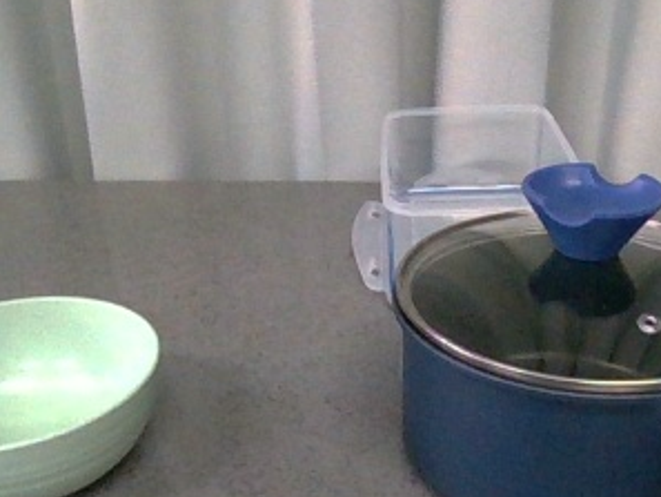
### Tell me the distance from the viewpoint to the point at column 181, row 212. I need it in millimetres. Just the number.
728

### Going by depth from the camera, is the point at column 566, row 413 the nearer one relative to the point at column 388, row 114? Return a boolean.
true

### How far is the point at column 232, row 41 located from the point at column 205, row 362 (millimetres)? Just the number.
347

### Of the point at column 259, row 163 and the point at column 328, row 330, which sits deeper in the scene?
point at column 259, row 163

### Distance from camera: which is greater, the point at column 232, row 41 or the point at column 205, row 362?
point at column 232, row 41

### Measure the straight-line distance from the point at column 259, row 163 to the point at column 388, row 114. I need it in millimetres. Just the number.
157

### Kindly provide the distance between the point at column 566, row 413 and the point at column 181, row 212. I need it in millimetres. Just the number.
462

